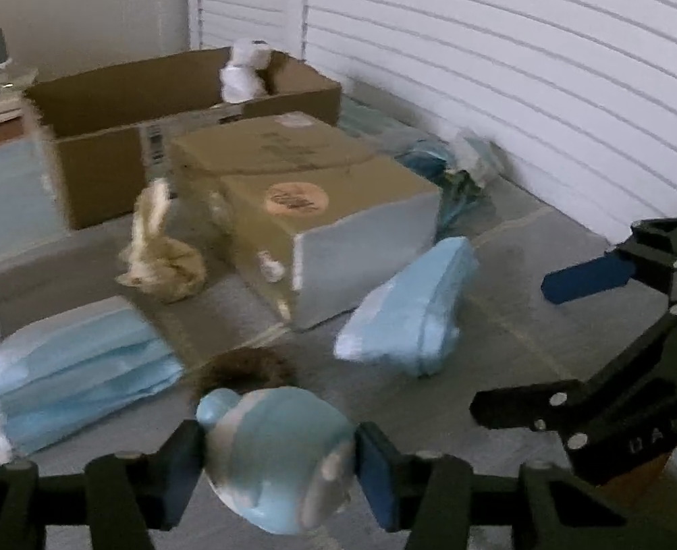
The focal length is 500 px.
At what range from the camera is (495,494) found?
3.45 inches

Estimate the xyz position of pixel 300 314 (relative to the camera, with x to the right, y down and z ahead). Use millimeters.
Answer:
(-18, 19, 239)

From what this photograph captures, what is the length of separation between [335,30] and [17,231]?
1.404 feet

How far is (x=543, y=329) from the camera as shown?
0.882ft

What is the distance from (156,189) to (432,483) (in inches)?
7.44

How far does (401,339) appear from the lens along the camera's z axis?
21.5 centimetres

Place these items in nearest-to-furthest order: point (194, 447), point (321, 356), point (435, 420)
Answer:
point (194, 447), point (435, 420), point (321, 356)

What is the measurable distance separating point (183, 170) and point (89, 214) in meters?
0.075

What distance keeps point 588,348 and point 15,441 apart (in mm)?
290

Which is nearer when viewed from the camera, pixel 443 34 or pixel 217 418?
pixel 217 418

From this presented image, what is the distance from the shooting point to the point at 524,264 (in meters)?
0.315

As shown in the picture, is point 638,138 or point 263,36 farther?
point 263,36

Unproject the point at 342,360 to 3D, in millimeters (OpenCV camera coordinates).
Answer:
(2, 40, 237)

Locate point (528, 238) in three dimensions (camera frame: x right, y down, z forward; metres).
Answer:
(0.136, -0.027, 0.341)

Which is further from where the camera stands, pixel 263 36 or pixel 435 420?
pixel 263 36

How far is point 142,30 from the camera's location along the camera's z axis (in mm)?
911

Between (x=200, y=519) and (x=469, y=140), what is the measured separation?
33.0 cm

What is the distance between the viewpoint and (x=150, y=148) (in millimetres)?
303

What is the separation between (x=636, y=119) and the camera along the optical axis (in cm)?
31.5

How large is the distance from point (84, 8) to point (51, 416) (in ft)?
3.088

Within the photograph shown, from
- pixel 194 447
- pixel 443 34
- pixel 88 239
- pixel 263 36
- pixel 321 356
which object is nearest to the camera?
pixel 194 447

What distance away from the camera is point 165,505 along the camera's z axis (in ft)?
0.294

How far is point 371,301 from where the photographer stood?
239mm
